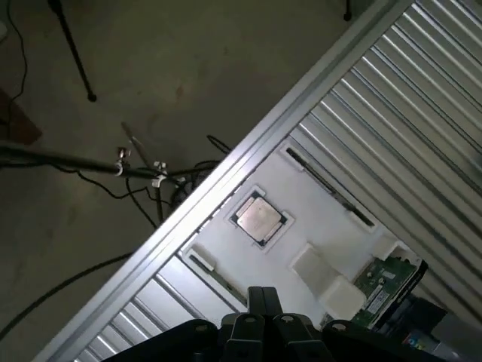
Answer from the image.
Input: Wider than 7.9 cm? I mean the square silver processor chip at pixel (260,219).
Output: no
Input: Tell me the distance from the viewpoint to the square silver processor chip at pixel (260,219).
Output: 34.8 cm, roughly.
